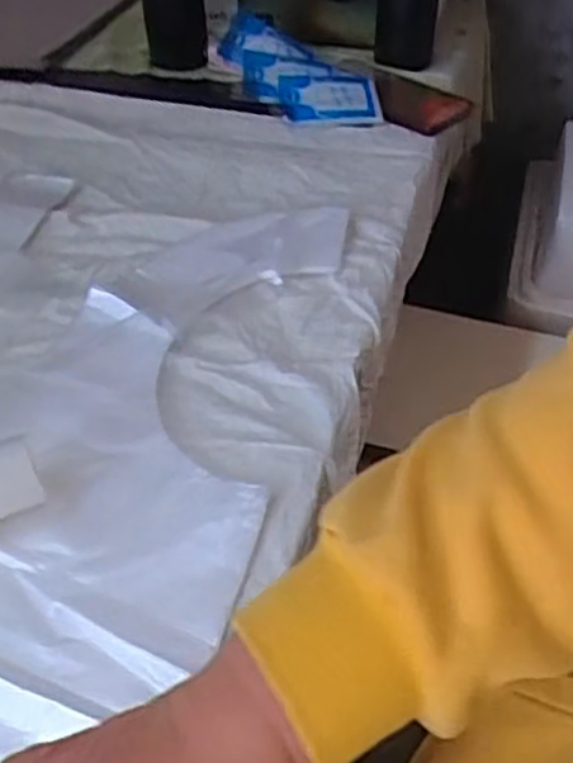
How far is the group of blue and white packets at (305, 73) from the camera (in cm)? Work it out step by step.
Edges: (223, 35), (381, 122)
True size ≈ 17.5 cm
Apparent size = √((381 - 223)² + (122 - 35)²) = 180 px
Focal length ≈ 820 px
Distance = focal length · true size / apparent size = 820 · 17.5 / 180 = 79.7 cm
